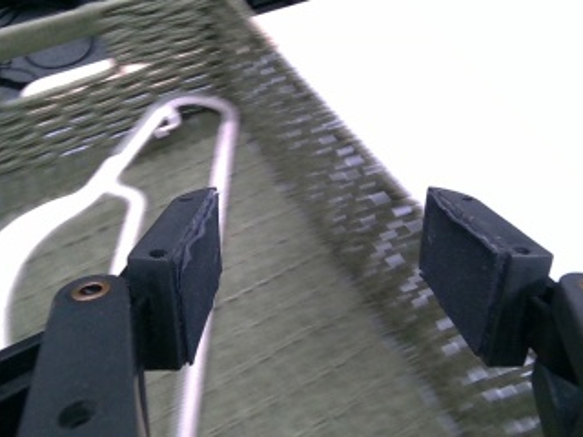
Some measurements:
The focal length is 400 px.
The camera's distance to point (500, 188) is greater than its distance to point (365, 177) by 13.1 centimetres.
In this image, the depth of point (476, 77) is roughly 42.4 centimetres.
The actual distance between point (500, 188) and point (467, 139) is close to 6.0 centimetres.
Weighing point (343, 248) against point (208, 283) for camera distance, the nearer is point (208, 283).
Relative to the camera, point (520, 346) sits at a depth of 8.0 centimetres.
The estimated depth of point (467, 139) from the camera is 37.4 centimetres.
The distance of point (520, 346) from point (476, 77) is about 41.7 centimetres.
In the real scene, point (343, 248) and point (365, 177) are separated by 7.3 centimetres, point to point.
